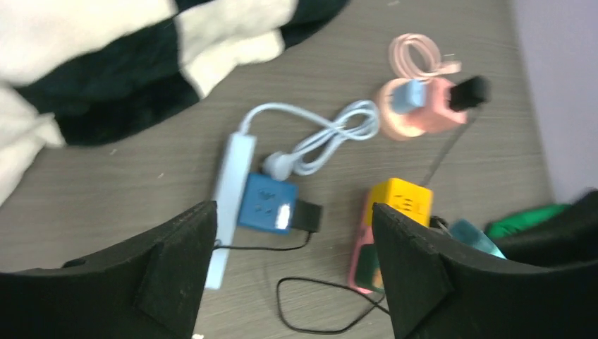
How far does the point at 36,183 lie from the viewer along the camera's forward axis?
0.30m

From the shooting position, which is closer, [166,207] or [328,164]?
[166,207]

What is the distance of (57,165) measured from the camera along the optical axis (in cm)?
31.2

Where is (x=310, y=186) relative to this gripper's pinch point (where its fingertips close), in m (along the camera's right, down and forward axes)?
(0.019, 0.004, 0.281)

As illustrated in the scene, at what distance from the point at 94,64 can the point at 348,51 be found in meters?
0.37

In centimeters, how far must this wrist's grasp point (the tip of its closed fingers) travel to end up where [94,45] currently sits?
21.5

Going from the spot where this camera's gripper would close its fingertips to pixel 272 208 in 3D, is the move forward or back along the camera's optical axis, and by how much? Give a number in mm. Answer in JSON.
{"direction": "forward", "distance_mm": 189}

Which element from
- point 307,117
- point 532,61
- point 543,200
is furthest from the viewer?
point 532,61

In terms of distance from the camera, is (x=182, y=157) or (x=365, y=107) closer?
(x=182, y=157)

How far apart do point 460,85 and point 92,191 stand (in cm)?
48.5

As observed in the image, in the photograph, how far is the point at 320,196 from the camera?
43.5 centimetres

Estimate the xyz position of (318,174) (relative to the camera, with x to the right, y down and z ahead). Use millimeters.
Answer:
(28, 4, 439)

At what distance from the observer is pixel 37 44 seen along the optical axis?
209mm

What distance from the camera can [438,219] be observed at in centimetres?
50.4

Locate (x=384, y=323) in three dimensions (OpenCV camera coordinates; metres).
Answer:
(0.126, 0.223, 0.443)

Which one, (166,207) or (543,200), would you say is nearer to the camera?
(166,207)

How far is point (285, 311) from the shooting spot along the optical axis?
386mm

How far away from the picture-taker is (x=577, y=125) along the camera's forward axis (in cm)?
65.5

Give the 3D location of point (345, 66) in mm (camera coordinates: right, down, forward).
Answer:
(76, -171, 493)

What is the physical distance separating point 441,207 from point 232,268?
370mm

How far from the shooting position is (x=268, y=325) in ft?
1.23

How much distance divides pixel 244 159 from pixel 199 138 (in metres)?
0.08

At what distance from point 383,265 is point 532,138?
756 millimetres

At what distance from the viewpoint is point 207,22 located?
29.4 centimetres

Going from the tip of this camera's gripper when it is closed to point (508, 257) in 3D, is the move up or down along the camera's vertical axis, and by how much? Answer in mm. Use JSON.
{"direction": "down", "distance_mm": 40}

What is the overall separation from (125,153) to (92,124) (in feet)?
0.15

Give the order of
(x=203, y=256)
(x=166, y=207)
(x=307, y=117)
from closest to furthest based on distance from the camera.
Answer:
(x=203, y=256)
(x=166, y=207)
(x=307, y=117)
